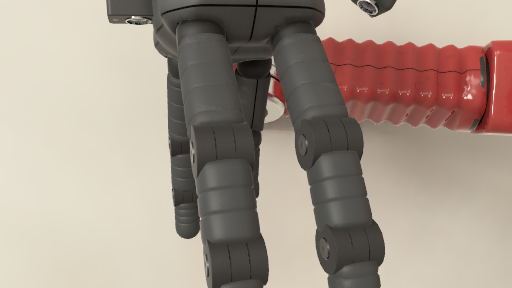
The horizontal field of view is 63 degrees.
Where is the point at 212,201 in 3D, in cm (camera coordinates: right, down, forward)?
(-1.2, 1.6, 11.8)

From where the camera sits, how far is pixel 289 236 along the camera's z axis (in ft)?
1.900

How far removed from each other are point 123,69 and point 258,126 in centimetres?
33.2

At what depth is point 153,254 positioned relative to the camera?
0.532m

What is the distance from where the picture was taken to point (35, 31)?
490 millimetres

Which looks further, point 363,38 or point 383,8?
point 363,38

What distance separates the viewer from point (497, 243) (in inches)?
26.42

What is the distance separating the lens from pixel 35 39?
490 mm

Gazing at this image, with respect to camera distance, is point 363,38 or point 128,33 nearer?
point 128,33

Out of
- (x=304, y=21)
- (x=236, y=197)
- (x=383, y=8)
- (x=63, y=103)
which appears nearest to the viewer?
(x=236, y=197)

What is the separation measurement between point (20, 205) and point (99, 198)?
0.088m

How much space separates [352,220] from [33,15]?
49.7cm

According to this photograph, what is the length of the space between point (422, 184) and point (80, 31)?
0.521 m

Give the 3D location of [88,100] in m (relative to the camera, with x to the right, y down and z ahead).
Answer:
(-0.204, -0.053, 0.507)

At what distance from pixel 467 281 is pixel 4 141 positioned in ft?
2.255

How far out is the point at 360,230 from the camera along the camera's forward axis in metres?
0.126

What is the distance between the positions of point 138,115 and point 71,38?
12.0 cm

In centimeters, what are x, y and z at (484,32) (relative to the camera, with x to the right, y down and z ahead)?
(35.8, -17.5, 65.3)

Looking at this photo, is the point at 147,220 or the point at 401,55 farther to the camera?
the point at 147,220

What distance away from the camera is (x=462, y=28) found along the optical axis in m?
0.642

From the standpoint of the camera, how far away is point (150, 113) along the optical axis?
20.72 inches

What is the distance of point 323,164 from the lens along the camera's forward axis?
131mm

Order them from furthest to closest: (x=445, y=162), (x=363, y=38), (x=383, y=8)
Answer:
1. (x=445, y=162)
2. (x=363, y=38)
3. (x=383, y=8)
